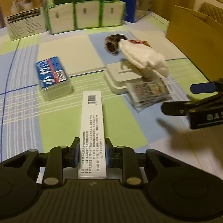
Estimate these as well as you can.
The real-world distance between the beige product box at pixel [22, 15] and pixel [61, 102] is approximately 33 cm.
In the real scene, pixel [148, 155] and pixel [44, 142] are separated by 16 cm, point to point.
The distance between the lens and the beige product box at pixel [22, 15] is 29 cm.
From where the picture was taken, pixel [51, 60] is about 24 cm away.
In this photo, of pixel [148, 155] and pixel [210, 88], the more distant one is pixel [210, 88].
Pixel [44, 142] has a depth from the camera of 19 cm.
Of pixel [61, 102] and pixel [108, 42], the camera is farther from pixel [108, 42].
